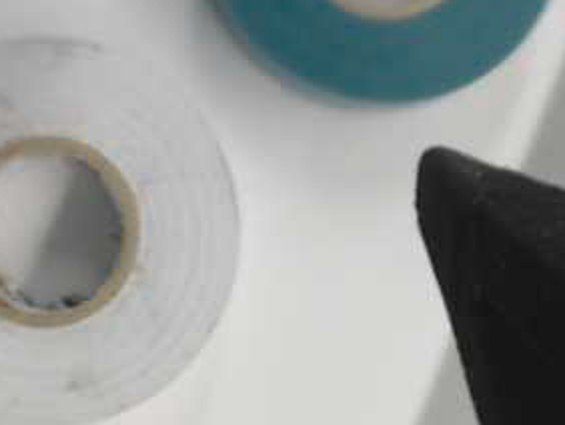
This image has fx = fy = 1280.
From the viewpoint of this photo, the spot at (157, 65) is 26.2 cm away.
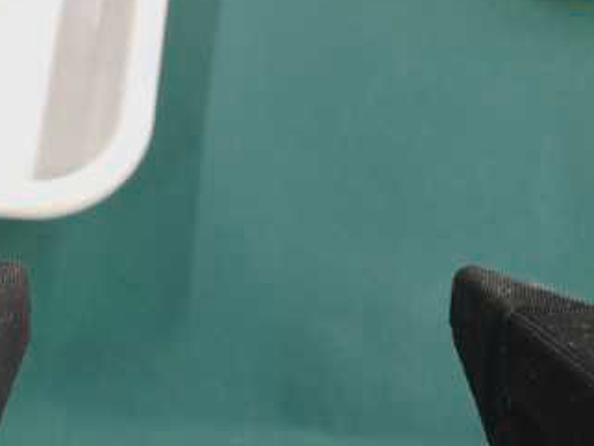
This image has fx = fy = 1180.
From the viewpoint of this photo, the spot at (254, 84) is 38.7 cm away.
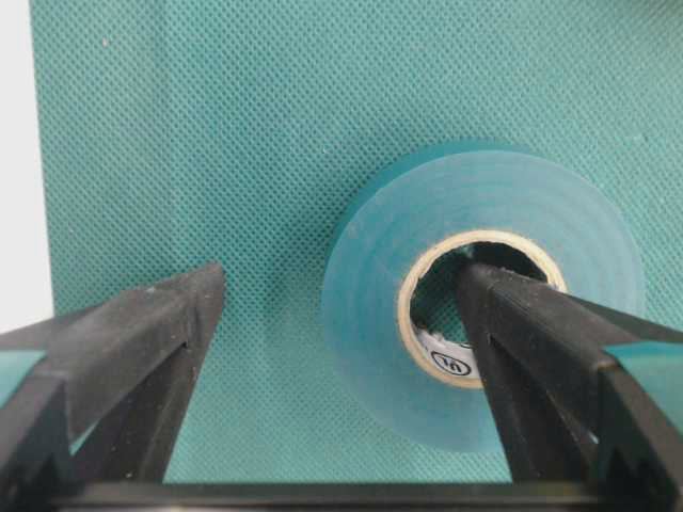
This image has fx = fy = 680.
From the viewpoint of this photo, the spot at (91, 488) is 9.0 cm away.
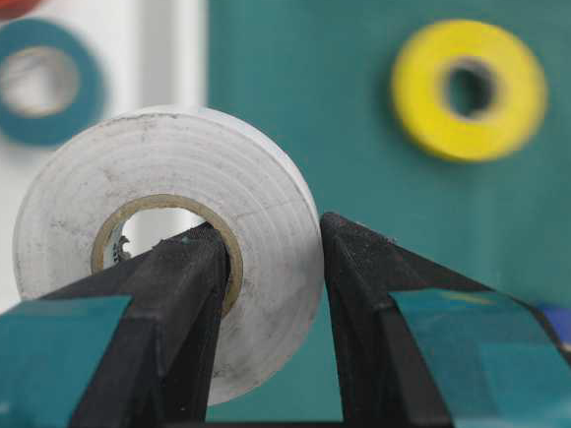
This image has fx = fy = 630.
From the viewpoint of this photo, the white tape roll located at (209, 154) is 13.2 cm away.
